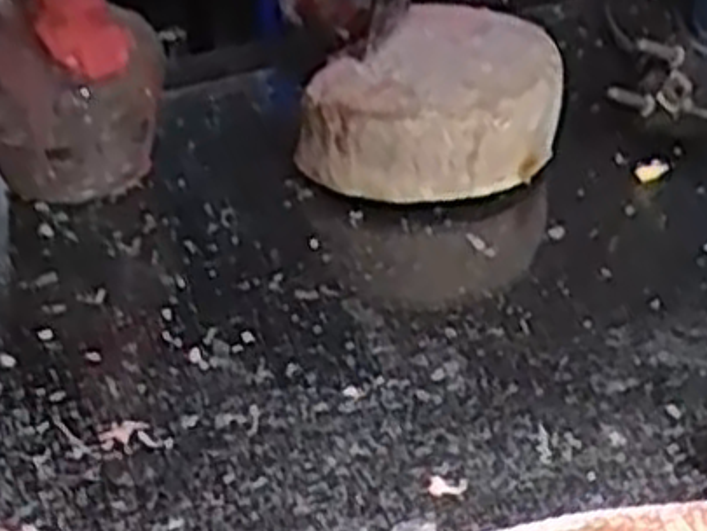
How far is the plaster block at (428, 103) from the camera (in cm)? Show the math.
Edge pixels: (301, 103), (563, 103)
True size ~ 9.6 cm
Size in the image = 563 - 301 = 262 px
Focal length ~ 1220 px
Depth = focal length * true size / size in the image = 1220 * 9.6 / 262 = 44.7 cm
